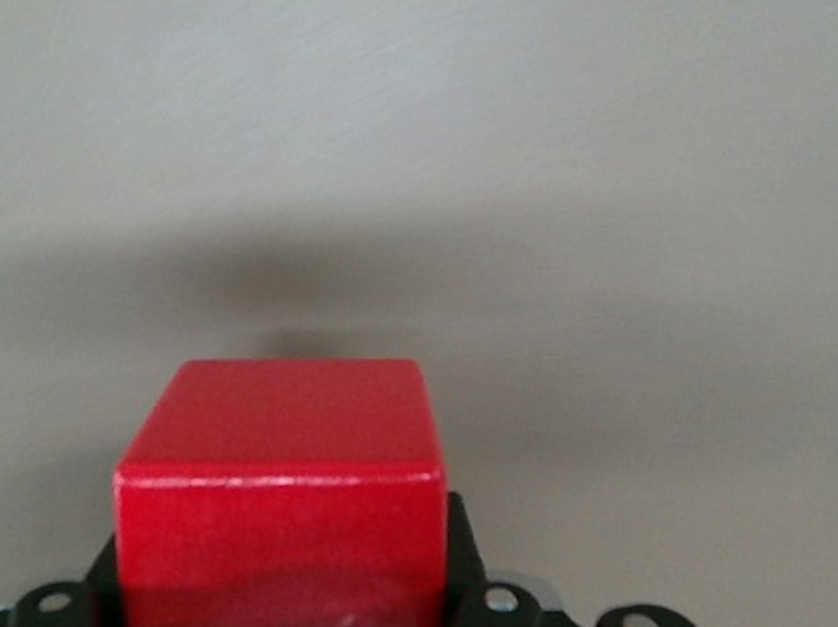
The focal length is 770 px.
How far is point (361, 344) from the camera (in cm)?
22.6
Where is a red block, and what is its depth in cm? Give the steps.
Position in the image: (280, 482)
Edges: (117, 534), (444, 534)
Size in pixels = 444 - 117 = 327 px
True size ≈ 4.8 cm
Depth = focal length × true size / size in pixels = 770 × 4.8 / 327 = 11.3 cm
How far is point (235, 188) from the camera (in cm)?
21.8
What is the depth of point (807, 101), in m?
0.225
